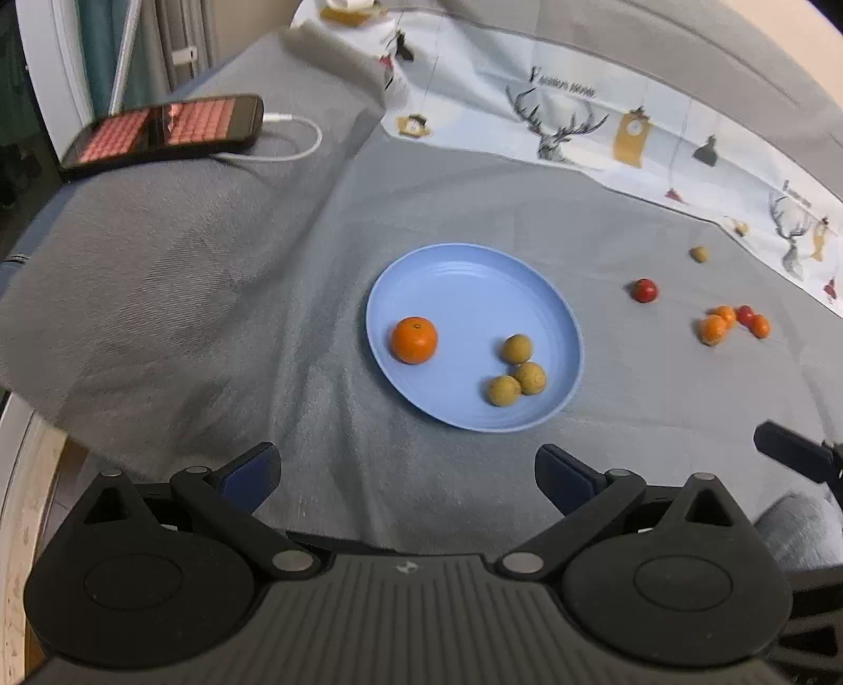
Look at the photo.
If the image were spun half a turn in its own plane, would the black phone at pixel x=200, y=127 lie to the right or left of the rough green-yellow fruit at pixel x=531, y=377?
right

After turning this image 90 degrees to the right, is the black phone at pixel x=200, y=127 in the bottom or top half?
top

